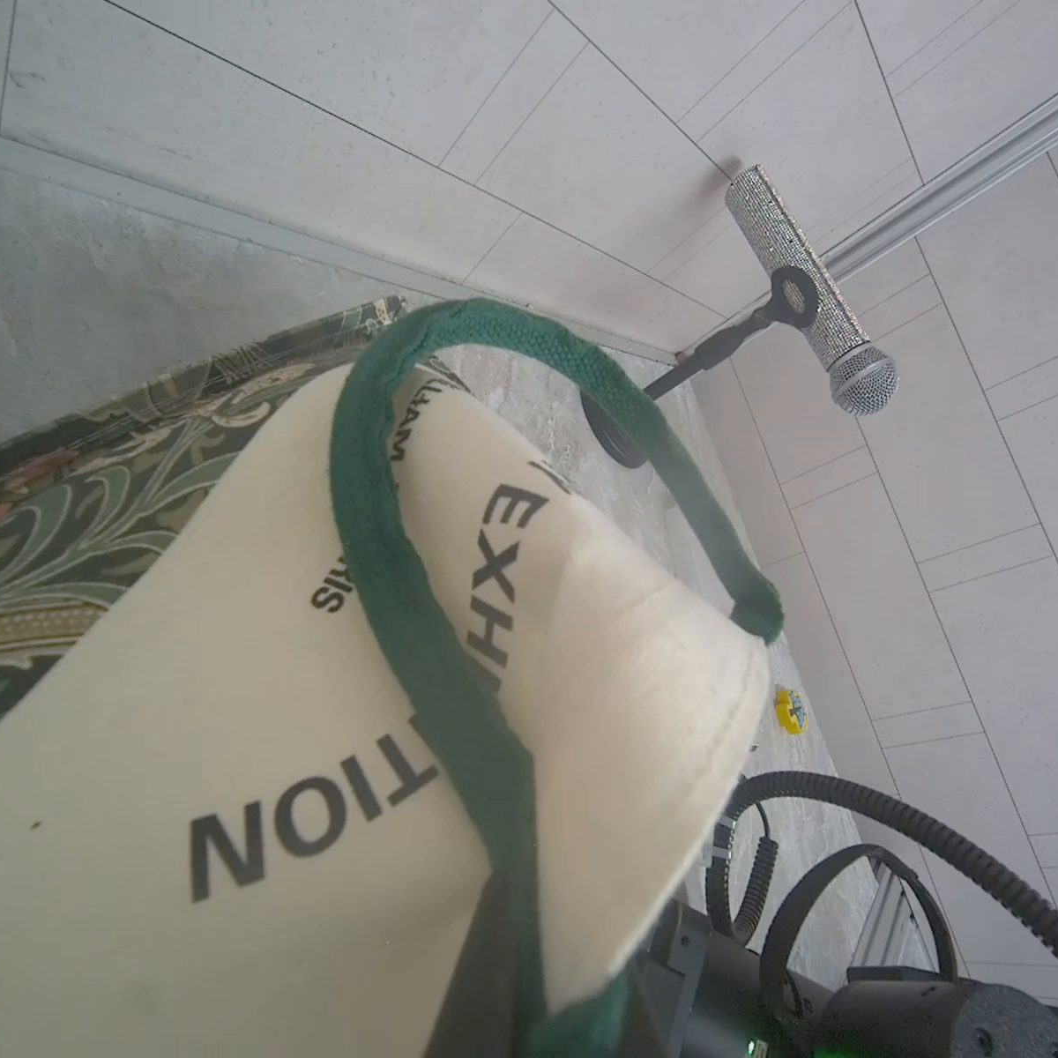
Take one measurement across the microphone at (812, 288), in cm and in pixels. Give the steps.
True size ~ 23.5 cm
Opposite edges: (747, 169), (879, 410)
Size in the image = sqrt((879 - 747)**2 + (410 - 169)**2) = 275 px
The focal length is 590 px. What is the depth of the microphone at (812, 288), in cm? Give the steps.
Distance from the camera = focal length * true size / size in the image = 590 * 23.5 / 275 = 50.4 cm
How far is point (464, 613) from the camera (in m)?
0.12
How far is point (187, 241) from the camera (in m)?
0.34
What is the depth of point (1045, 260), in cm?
64.5
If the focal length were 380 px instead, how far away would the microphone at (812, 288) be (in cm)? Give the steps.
Distance from the camera = focal length * true size / size in the image = 380 * 23.5 / 275 = 32.5 cm
